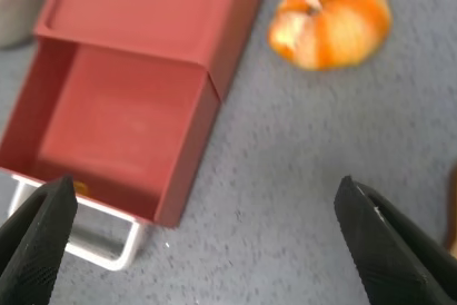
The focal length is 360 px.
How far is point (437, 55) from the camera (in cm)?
32.0
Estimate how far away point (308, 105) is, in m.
0.347
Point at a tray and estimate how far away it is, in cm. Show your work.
Pixel: (113, 123)
Edge pixels: (27, 76), (206, 143)
Apparent span = sqrt((206 - 27)^2 + (143 - 76)^2) = 191 px
Physical span ≈ 20.5 cm
Distance = focal length * physical span / apparent span = 360 * 20.5 / 191 = 38.6 cm
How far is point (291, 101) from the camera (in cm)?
35.2
